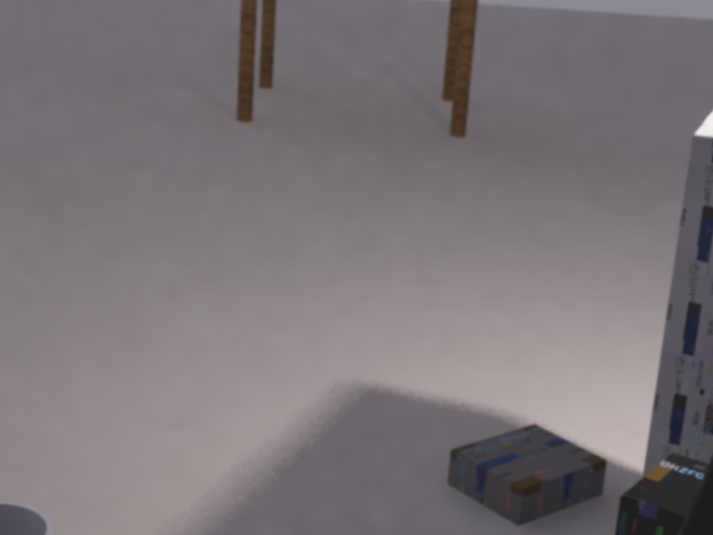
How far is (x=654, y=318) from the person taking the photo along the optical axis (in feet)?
4.290

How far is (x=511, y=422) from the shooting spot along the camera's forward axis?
40.35 inches

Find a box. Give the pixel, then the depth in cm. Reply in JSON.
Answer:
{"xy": [526, 473], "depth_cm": 87.2}

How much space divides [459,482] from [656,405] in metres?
0.237

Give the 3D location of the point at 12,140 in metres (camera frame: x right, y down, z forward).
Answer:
(-0.535, -0.196, 1.926)

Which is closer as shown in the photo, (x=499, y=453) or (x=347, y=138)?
(x=499, y=453)

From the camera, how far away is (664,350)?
27.04 inches

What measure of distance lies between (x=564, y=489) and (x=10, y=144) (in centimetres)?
127.5

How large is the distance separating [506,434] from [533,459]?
43 mm

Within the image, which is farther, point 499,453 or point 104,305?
point 104,305

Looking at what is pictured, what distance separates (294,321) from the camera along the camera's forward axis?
48.23 inches

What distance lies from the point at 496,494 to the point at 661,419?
0.662 feet

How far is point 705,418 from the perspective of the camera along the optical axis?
688mm

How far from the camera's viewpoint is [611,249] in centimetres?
155.5

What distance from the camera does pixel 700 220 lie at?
66.1 centimetres

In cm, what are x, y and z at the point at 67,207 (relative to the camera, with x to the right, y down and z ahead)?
(-36.7, -7.6, 157.4)

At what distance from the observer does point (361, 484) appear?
0.902 meters

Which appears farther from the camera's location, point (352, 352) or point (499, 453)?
point (352, 352)
